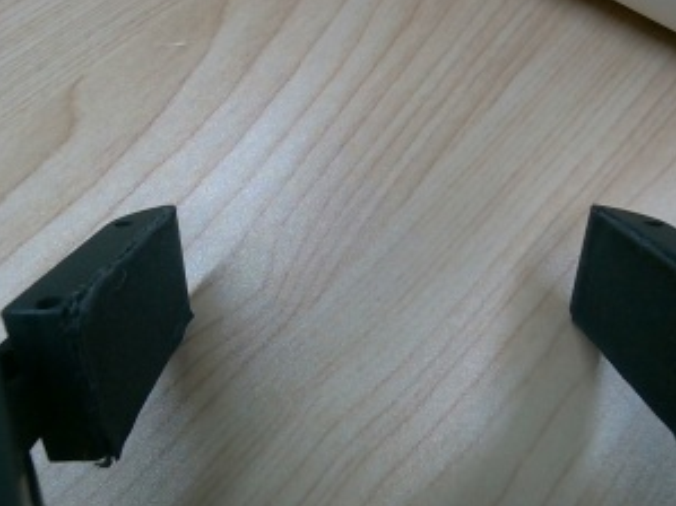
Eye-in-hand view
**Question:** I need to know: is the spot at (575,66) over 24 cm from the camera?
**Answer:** nope

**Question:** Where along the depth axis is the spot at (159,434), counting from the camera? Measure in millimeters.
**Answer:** 121 mm

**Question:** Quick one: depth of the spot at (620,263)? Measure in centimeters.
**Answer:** 9.0 cm

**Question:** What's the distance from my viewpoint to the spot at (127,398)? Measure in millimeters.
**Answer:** 80 mm

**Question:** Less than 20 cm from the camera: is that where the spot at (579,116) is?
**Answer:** yep

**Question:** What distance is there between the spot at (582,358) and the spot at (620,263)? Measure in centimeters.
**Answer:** 4.7 cm

